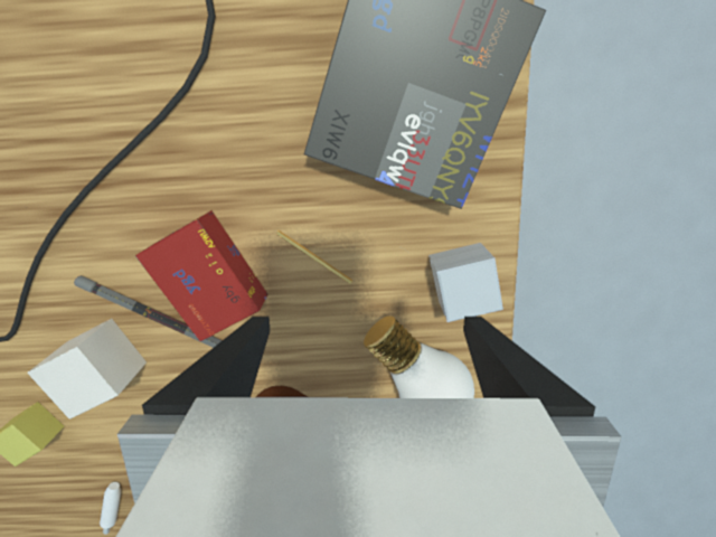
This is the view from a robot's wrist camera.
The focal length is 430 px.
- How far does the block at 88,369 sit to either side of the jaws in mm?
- left by 164 mm
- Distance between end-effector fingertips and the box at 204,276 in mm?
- 144 mm
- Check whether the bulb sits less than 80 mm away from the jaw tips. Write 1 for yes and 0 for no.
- 0
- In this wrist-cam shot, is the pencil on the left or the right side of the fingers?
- left
